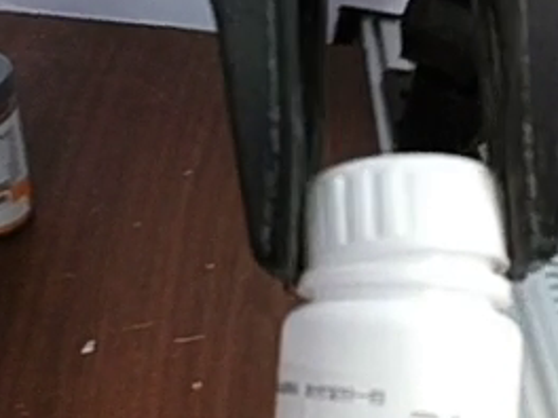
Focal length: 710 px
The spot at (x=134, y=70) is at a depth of 23.3 inches.
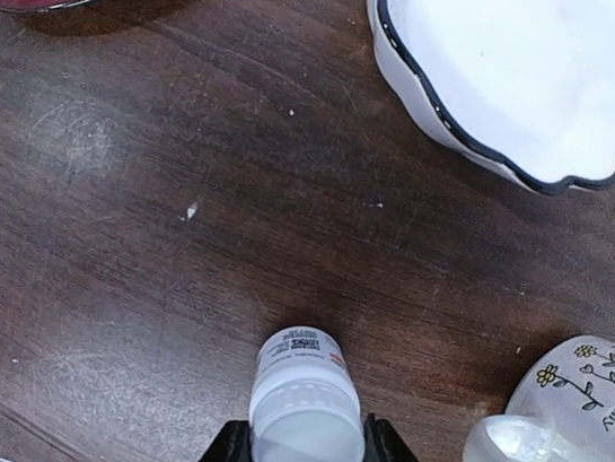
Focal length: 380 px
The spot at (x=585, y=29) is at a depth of 5.1 inches.
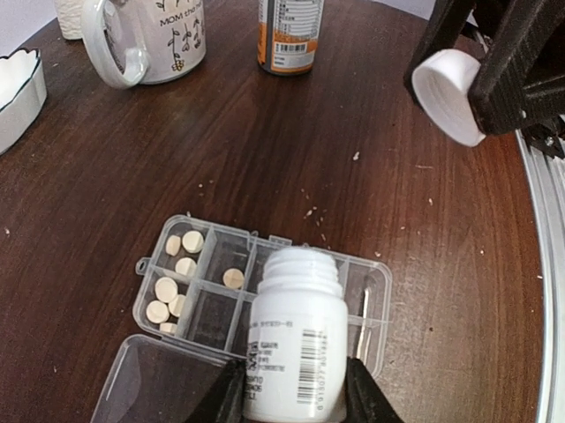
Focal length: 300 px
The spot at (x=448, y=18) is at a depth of 3.1 inches.
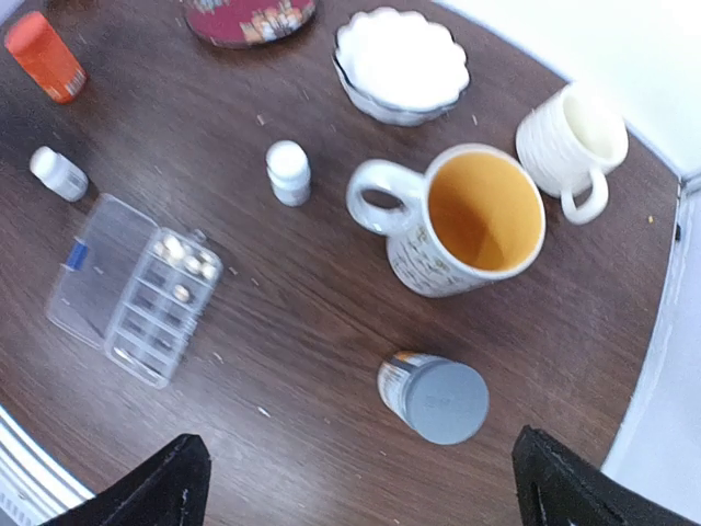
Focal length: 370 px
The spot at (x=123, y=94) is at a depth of 13.2 inches.
